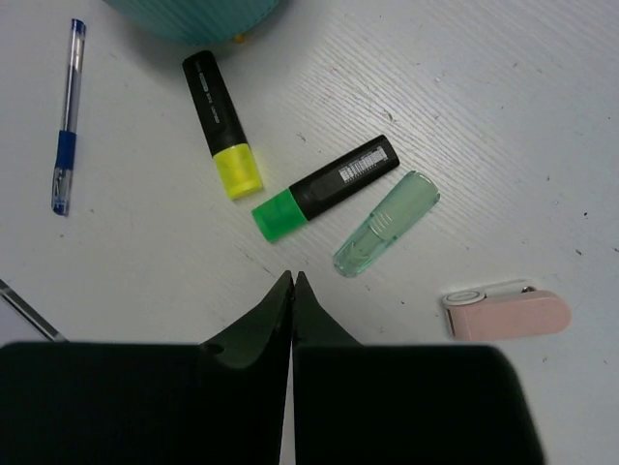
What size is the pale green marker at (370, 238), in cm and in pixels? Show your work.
True span ≈ 8.6 cm
Edge pixels: (338, 271), (429, 180)
Apparent span = √((429 - 338)² + (271 - 180)²) = 129 px
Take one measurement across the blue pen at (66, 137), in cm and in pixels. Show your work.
True span ≈ 15.1 cm
Edge pixels: (58, 214), (79, 20)
Apparent span = √((79 - 58)² + (214 - 20)²) = 195 px
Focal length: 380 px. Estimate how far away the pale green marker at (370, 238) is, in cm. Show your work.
Distance = focal length · true span / apparent span = 380 · 8.6 / 129 = 25.3 cm
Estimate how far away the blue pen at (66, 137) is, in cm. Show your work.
Distance = focal length · true span / apparent span = 380 · 15.1 / 195 = 29.4 cm
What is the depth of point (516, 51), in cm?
24.2
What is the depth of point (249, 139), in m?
0.275
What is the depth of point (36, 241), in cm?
31.1
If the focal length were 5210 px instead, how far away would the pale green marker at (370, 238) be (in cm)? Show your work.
Distance = focal length · true span / apparent span = 5210 · 8.6 / 129 = 347.3 cm
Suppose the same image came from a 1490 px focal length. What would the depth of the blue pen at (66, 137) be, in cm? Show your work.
Distance = focal length · true span / apparent span = 1490 · 15.1 / 195 = 115.4 cm
